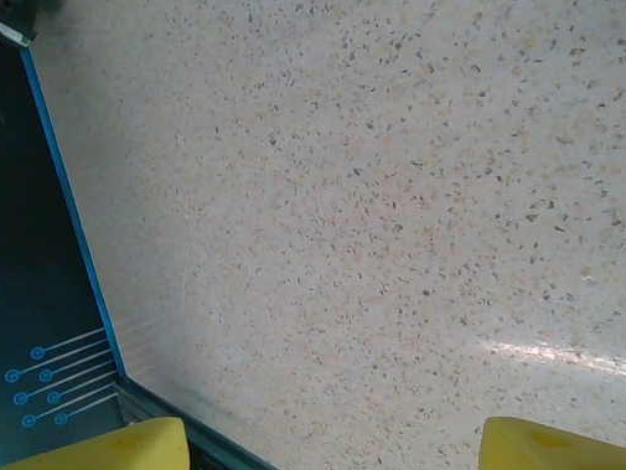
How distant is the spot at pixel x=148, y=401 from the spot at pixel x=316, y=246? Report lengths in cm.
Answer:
That's roughly 46.9cm.
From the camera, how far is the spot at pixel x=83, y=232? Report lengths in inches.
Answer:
Estimated at 27.7in.
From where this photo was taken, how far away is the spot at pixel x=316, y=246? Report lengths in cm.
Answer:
Somewhere near 30.5cm.
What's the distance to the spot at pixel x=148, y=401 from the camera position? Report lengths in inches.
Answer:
Somewhere near 25.7in.
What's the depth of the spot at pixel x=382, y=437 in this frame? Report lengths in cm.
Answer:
Close to 30.6cm.
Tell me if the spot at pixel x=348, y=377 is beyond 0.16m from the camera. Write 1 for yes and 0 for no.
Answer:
1
